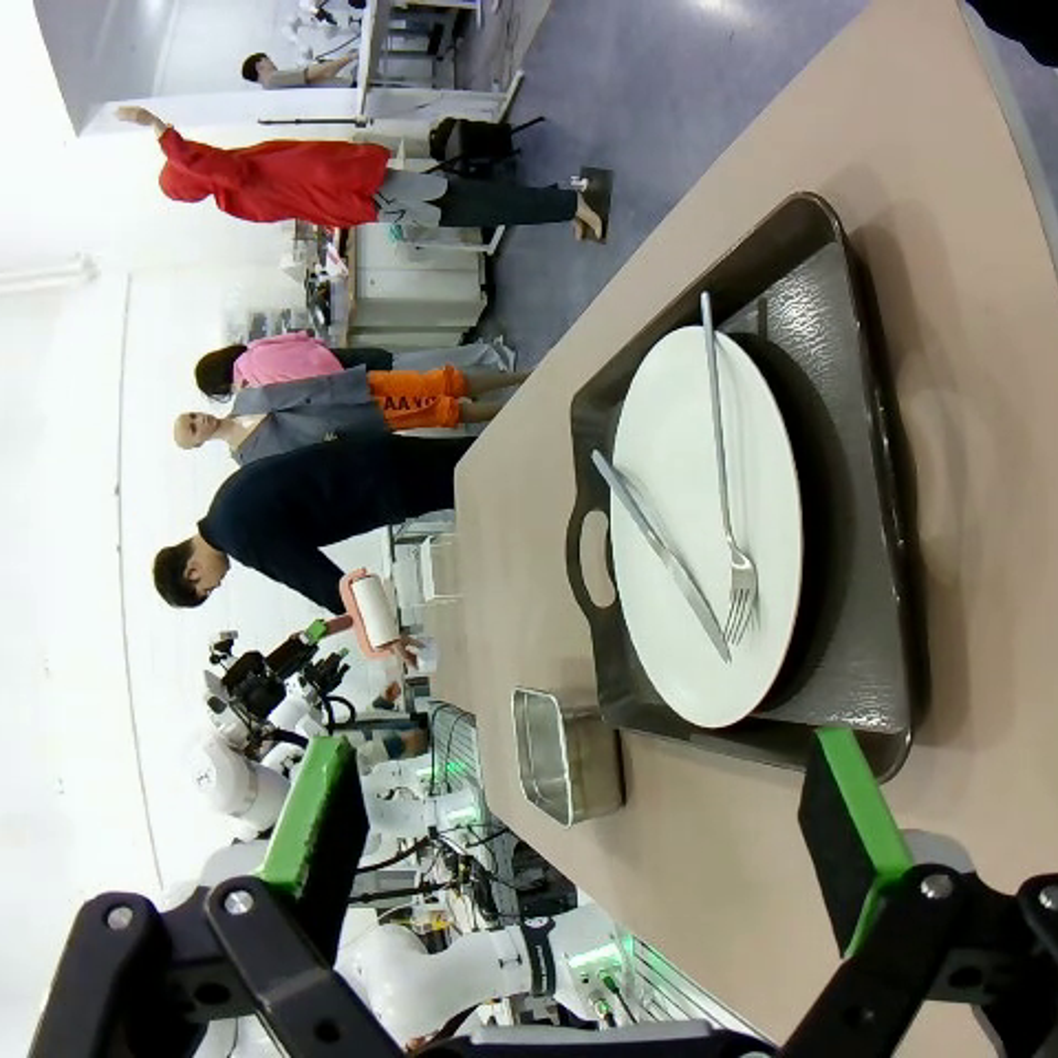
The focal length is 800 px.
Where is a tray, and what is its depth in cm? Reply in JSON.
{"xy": [871, 488], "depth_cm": 37.7}
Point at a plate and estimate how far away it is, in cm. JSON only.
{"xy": [772, 505], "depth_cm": 42.8}
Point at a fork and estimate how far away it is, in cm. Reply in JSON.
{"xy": [721, 466], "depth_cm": 46.7}
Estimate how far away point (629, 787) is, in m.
0.70
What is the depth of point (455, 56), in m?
4.01
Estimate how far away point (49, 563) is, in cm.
415.6
